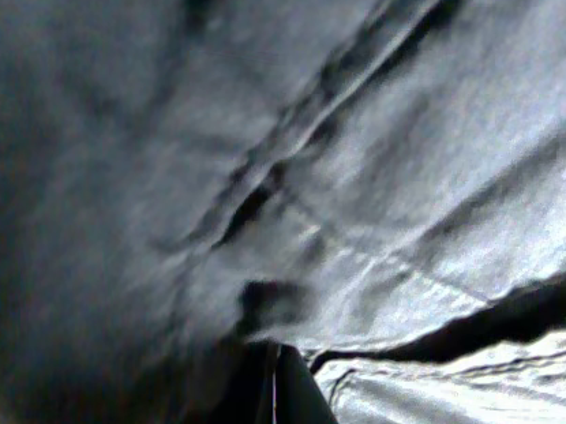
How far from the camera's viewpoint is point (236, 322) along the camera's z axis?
0.352ft

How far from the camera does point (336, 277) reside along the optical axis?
0.105 m

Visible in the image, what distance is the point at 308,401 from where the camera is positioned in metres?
0.068

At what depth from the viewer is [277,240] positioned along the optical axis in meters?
0.099

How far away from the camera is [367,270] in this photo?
0.349 ft

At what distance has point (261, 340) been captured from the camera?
0.359 ft

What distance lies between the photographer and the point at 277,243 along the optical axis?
0.327ft

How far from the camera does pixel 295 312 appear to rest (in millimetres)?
108

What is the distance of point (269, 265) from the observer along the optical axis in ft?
0.336
